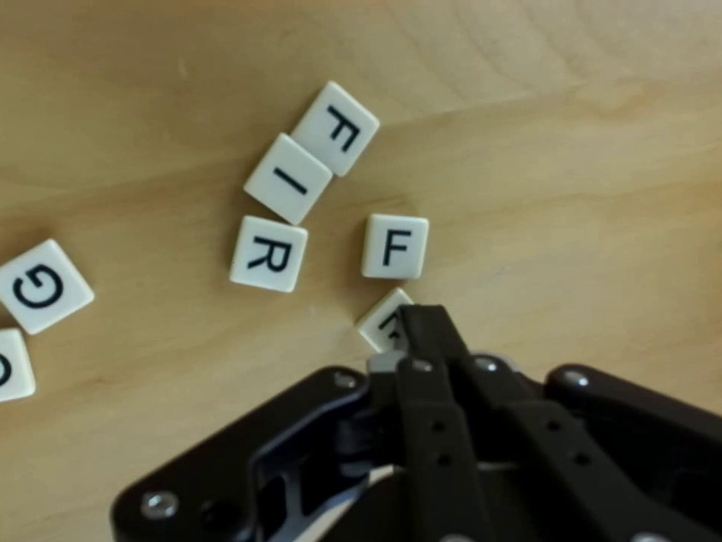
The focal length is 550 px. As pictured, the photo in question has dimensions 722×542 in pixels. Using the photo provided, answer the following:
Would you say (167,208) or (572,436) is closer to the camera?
(572,436)

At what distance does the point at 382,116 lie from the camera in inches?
6.23

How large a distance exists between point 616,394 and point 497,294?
0.072m

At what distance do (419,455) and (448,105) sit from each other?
109 mm

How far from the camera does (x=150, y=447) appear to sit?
16.0 cm

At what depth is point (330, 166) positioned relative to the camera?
15.2cm

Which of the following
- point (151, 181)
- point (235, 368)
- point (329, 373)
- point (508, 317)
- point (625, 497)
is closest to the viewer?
point (625, 497)

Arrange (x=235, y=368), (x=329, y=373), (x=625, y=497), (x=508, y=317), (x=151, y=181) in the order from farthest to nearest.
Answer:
(x=508, y=317)
(x=235, y=368)
(x=151, y=181)
(x=329, y=373)
(x=625, y=497)

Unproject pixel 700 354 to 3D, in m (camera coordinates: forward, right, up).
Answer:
(0.227, 0.133, -0.033)

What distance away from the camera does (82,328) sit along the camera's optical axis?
5.68 inches

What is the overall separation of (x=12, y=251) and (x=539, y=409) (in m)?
0.128

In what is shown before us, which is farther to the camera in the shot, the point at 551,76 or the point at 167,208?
the point at 551,76

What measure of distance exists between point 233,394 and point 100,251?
57mm

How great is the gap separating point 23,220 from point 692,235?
0.218m

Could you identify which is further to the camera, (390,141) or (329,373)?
(390,141)

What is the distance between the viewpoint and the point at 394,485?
9.2 centimetres

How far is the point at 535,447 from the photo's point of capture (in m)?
0.094

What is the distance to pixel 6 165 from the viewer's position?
129mm

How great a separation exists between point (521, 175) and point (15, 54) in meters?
0.143

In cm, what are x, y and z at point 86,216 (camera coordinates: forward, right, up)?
(13.8, -7.1, 1.4)

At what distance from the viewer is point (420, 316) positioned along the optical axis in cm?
15.9

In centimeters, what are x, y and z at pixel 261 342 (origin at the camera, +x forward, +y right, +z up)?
(16.3, -3.0, -2.1)

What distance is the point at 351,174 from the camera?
15.9 centimetres
